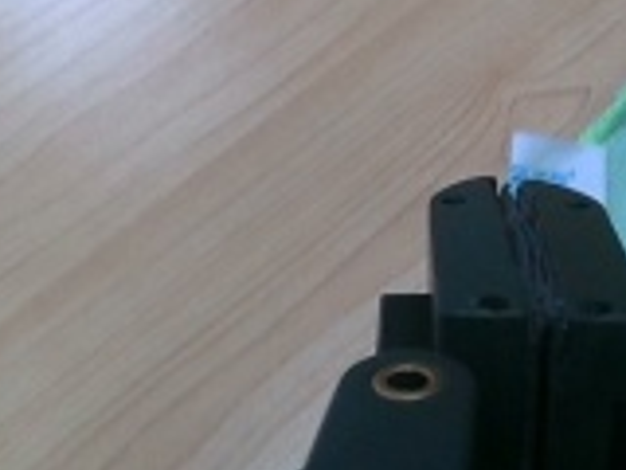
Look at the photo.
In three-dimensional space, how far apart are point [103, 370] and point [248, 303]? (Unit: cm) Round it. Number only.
3
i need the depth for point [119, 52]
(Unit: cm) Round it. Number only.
24
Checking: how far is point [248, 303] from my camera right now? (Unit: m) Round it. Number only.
0.19
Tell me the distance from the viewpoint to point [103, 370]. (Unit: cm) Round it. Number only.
19
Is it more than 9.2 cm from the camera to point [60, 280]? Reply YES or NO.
YES
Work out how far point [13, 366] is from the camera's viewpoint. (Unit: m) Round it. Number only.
0.20
